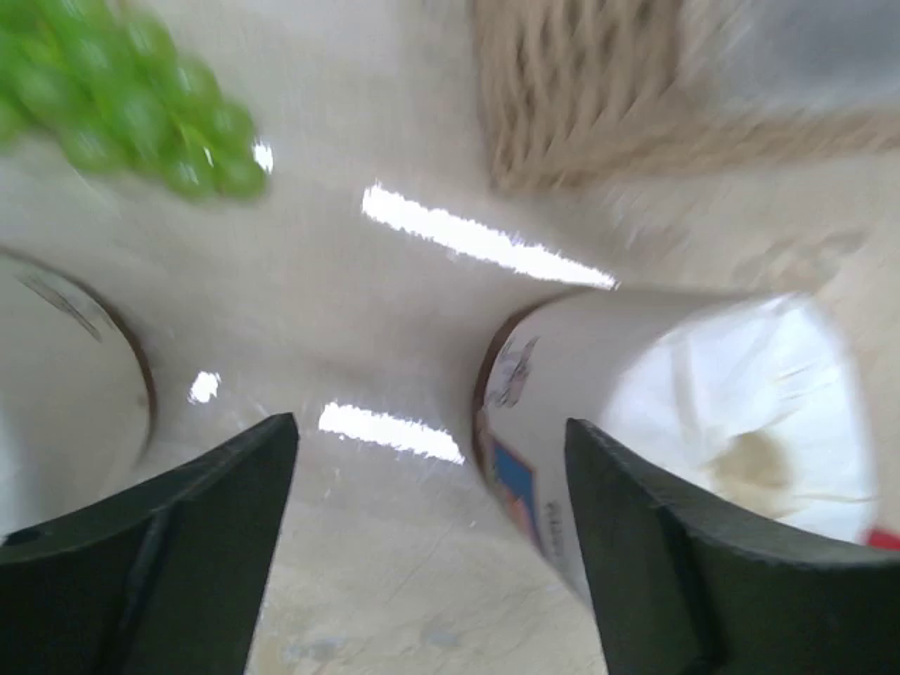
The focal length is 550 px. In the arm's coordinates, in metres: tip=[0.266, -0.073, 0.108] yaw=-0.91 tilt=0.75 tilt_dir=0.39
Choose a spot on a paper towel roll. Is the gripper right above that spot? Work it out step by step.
Paper towel roll: at (733, 390)
Spot straight below the gripper: (382, 370)
Offset right in the image: about 0.085 m
Offset up in the image: about 0.010 m, after correcting for the viewing angle (in raw pixels, the point is below the landing spot)
Image right, in the arm's axes = (cos(yaw), sin(yaw)) = (cos(-0.91), sin(-0.91)) = (0.614, -0.790)
Image up, in the arm's axes = (-sin(yaw), cos(yaw)) = (0.790, 0.614)
Move = offset right * image right + offset up * image up = 0.085 * (0.614, -0.790) + 0.010 * (0.790, 0.614) = (0.060, -0.061) m
Target = tip + move = (0.266, -0.073) + (0.060, -0.061) = (0.326, -0.134) m
Distance to move = sqrt(0.060^2 + (-0.061)^2) = 0.086 m
Lined up (within 0.02 m)? 0.086 >= 0.02, so no
